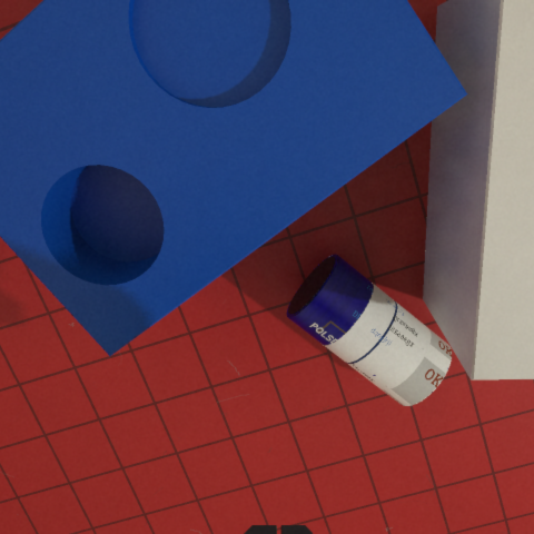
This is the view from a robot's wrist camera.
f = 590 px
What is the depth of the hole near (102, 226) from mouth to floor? Roughly 1.9 cm
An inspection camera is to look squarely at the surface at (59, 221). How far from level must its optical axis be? Roughly 0 deg
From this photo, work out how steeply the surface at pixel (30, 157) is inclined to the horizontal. Roughly 0 deg
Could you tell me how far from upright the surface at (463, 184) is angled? Roughly 0 deg
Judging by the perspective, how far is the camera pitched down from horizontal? Roughly 73 deg
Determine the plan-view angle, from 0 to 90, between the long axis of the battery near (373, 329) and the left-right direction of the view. Roughly 39 deg
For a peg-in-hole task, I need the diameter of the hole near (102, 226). Roughly 2.9 cm
